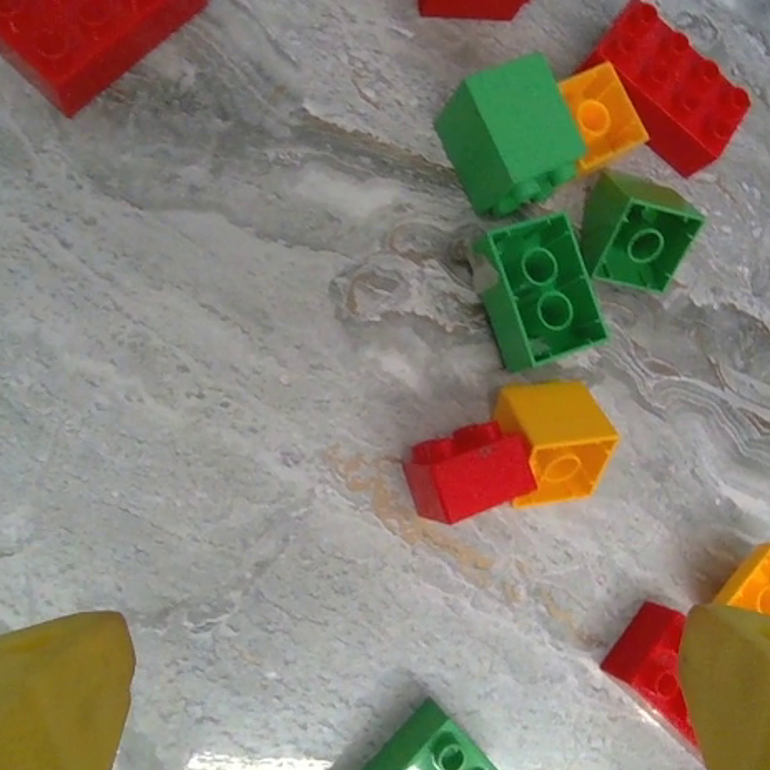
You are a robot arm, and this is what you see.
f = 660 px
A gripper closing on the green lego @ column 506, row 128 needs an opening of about 1.7 inches.
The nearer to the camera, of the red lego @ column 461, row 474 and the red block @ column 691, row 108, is the red lego.
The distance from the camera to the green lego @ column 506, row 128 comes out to 8.4 inches.
